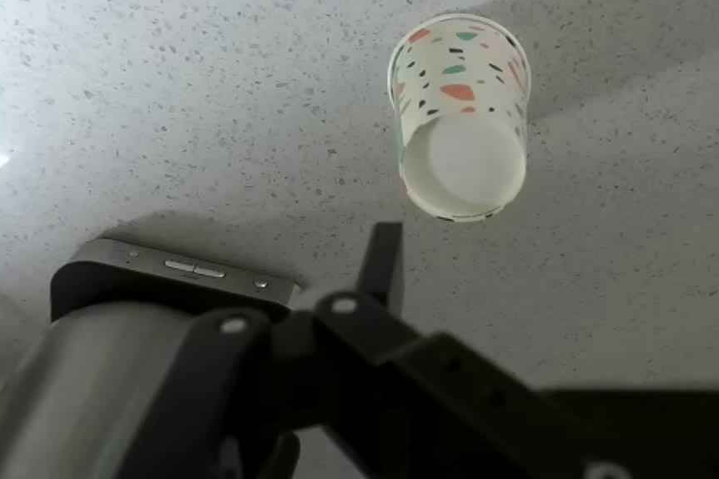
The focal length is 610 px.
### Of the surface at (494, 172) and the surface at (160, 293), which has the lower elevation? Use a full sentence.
The one that's lower is the surface at (160, 293).

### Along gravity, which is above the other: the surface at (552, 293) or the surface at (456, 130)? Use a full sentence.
Of the surface at (552, 293) and the surface at (456, 130), the surface at (456, 130) is higher.

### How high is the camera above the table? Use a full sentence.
The lens's height over the table is 36.4 centimetres.

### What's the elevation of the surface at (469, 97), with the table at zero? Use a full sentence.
The surface at (469, 97) is 10.3 centimetres above the table.

